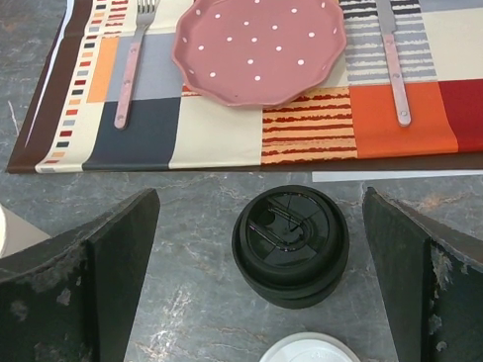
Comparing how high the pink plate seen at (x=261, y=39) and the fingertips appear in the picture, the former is higher.
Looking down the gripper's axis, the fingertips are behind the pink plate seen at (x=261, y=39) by 11.8 inches.
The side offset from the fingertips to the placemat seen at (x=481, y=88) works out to 8.7 inches to the right.
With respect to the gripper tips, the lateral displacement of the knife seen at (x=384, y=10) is 5.7 inches to the right.
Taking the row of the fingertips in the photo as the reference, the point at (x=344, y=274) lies below it.
